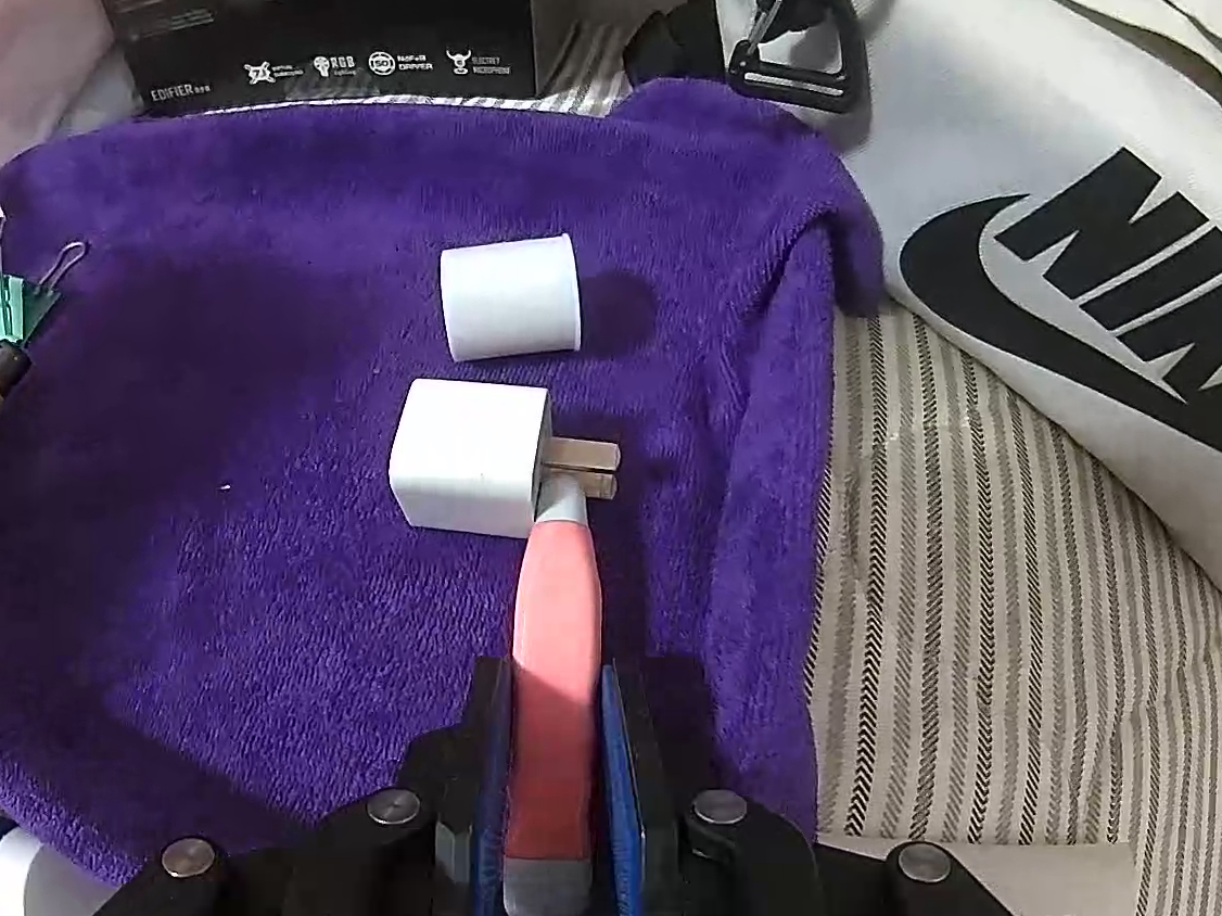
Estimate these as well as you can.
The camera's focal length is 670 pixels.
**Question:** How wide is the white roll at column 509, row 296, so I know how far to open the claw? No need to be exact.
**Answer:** 3 cm

